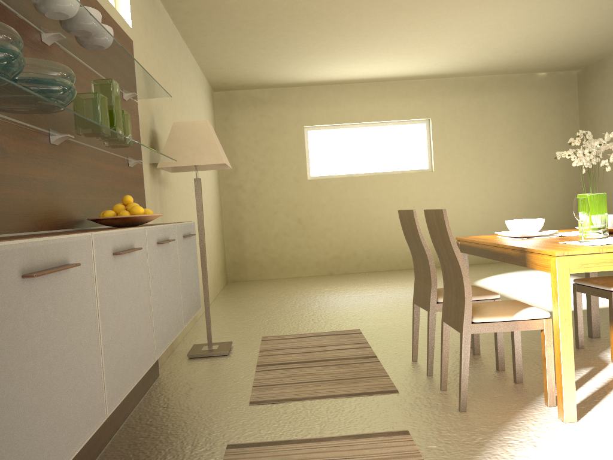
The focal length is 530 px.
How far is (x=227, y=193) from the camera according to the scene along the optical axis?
833cm

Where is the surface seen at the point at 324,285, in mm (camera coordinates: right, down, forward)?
(254, 769, 7374)

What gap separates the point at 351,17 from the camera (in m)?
5.45

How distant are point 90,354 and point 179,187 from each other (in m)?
3.62

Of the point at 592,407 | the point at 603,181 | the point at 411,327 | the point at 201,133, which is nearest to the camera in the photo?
the point at 592,407

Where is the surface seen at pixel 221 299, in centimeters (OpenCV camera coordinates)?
(-109, 88, 678)

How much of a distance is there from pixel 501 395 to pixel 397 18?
414 cm

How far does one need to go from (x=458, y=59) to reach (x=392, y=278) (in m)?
3.19

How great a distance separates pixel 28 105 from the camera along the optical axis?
159 cm

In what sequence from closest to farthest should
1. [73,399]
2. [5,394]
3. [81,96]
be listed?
[5,394] → [73,399] → [81,96]

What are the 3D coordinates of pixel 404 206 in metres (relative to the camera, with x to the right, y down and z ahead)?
(1.57, -0.37, 8.46)

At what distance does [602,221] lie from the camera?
2965 mm

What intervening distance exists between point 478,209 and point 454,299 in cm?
610

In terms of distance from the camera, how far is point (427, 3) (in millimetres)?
5210

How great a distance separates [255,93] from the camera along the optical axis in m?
8.30

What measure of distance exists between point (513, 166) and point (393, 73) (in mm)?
2510

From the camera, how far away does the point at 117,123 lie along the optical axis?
7.71 ft

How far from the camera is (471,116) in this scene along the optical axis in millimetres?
8458

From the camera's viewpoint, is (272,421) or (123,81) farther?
(123,81)

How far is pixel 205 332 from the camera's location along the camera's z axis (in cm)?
490

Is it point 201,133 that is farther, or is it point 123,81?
point 201,133

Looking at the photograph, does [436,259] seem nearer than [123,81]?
No

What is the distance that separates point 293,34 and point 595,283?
13.2ft
